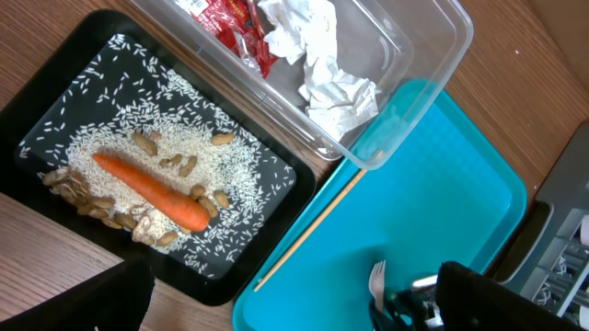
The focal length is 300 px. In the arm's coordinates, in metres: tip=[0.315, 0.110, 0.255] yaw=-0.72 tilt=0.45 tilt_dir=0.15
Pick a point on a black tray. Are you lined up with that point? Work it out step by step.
Black tray: at (105, 23)
Where the gripper would land: (227, 169)
Gap right in the picture: about -0.112 m
Gap up in the picture: about 0.145 m
Picture right, in the arm's axes = (cos(yaw), sin(yaw)) = (cos(-0.72), sin(-0.72)) = (0.752, -0.659)
Picture up, in the arm's axes = (-sin(yaw), cos(yaw)) = (0.659, 0.752)
Move = gap right * picture right + gap up * picture up = -0.112 * (0.752, -0.659) + 0.145 * (0.659, 0.752) = (0.011, 0.183) m
Target = tip + move = (0.315, 0.110) + (0.011, 0.183) = (0.326, 0.293) m
Length of the move = sqrt(0.011^2 + 0.183^2) = 0.183 m
Lined up (within 0.02 m)? 0.183 >= 0.02, so no
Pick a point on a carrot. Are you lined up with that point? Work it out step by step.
Carrot: at (180, 208)
Where the gripper would land: (227, 169)
Gap right in the picture: about -0.049 m
Gap up in the picture: about -0.035 m
Picture right, in the arm's axes = (cos(yaw), sin(yaw)) = (cos(-0.72), sin(-0.72)) = (0.752, -0.659)
Picture up, in the arm's axes = (-sin(yaw), cos(yaw)) = (0.659, 0.752)
Move = gap right * picture right + gap up * picture up = -0.049 * (0.752, -0.659) + (-0.035) * (0.659, 0.752) = (-0.060, 0.006) m
Target = tip + move = (0.315, 0.110) + (-0.060, 0.006) = (0.255, 0.116) m
Length of the move = sqrt((-0.060)^2 + 0.006^2) = 0.060 m
Lined up (within 0.02 m)? 0.060 >= 0.02, so no
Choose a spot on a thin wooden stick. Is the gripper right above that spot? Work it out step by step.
Thin wooden stick: at (272, 271)
Where the gripper would land: (227, 169)
Gap right in the picture: about 0.053 m
Gap up in the picture: about -0.129 m
Picture right, in the arm's axes = (cos(yaw), sin(yaw)) = (cos(-0.72), sin(-0.72)) = (0.752, -0.659)
Picture up, in the arm's axes = (-sin(yaw), cos(yaw)) = (0.659, 0.752)
Move = gap right * picture right + gap up * picture up = 0.053 * (0.752, -0.659) + (-0.129) * (0.659, 0.752) = (-0.045, -0.132) m
Target = tip + move = (0.315, 0.110) + (-0.045, -0.132) = (0.270, -0.022) m
Length of the move = sqrt((-0.045)^2 + (-0.132)^2) = 0.139 m
Lined up (within 0.02 m)? 0.139 >= 0.02, so no
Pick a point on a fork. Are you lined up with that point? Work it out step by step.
Fork: at (377, 275)
Where the gripper would land: (227, 169)
Gap right in the picture: about 0.200 m
Gap up in the picture: about -0.153 m
Picture right, in the arm's axes = (cos(yaw), sin(yaw)) = (cos(-0.72), sin(-0.72)) = (0.752, -0.659)
Picture up, in the arm's axes = (-sin(yaw), cos(yaw)) = (0.659, 0.752)
Move = gap right * picture right + gap up * picture up = 0.200 * (0.752, -0.659) + (-0.153) * (0.659, 0.752) = (0.050, -0.247) m
Target = tip + move = (0.315, 0.110) + (0.050, -0.247) = (0.365, -0.137) m
Length of the move = sqrt(0.050^2 + (-0.247)^2) = 0.252 m
Lined up (within 0.02 m)? 0.252 >= 0.02, so no
